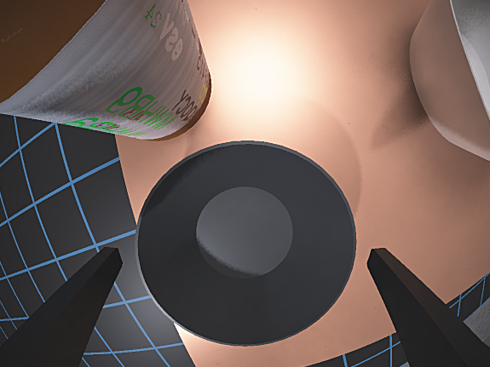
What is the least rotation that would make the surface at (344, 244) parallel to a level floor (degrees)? 62 deg
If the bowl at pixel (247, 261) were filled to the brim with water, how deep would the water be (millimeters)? 38 mm
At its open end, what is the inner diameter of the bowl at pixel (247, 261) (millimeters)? 102 mm
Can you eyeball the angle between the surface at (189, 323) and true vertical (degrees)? 28 deg
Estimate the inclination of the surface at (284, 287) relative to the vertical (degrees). 31 deg
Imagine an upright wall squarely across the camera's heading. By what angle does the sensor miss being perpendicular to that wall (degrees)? 6 deg
